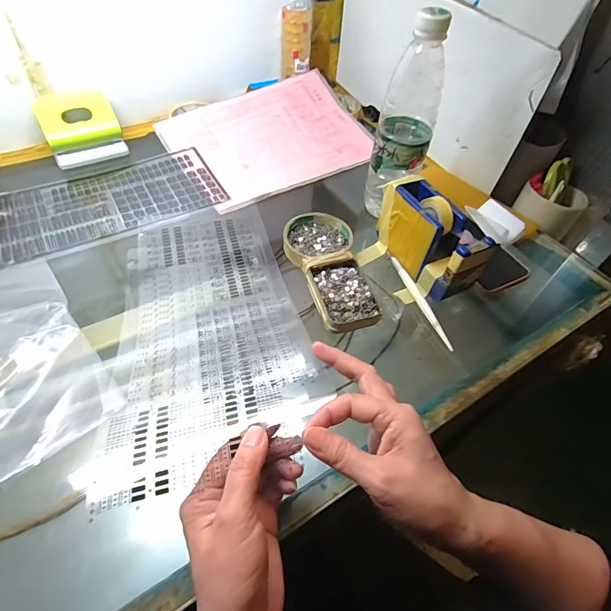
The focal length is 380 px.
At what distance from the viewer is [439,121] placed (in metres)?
0.58

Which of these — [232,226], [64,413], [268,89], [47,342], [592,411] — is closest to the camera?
[64,413]

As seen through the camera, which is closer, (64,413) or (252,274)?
(64,413)

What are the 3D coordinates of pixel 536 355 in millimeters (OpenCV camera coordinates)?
(245, 53, 397)

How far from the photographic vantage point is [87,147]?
56.2 cm

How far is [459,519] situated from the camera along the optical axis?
0.768 ft

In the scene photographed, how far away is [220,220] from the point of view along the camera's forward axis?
498 mm

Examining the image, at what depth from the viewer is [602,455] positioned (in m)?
1.40

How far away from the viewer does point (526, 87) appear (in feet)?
1.50

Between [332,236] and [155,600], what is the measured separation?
0.39 meters

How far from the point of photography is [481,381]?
375 mm

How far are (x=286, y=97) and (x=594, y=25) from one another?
44.7 centimetres

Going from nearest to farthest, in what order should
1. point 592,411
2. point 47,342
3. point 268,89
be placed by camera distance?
point 47,342 < point 268,89 < point 592,411

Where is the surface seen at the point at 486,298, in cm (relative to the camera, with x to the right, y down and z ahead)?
(31.9, -1.2, 66.0)

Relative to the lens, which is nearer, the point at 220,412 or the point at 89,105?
the point at 220,412

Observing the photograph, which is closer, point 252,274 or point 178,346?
point 178,346

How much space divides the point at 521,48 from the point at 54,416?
633 mm

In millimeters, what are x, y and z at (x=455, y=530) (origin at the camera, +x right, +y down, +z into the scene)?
(94, 141, 235)

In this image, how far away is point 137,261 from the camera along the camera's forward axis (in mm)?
442

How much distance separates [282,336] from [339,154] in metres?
0.38

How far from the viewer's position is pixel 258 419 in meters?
0.28

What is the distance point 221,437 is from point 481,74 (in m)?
0.55

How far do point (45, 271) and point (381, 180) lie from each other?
16.33 inches
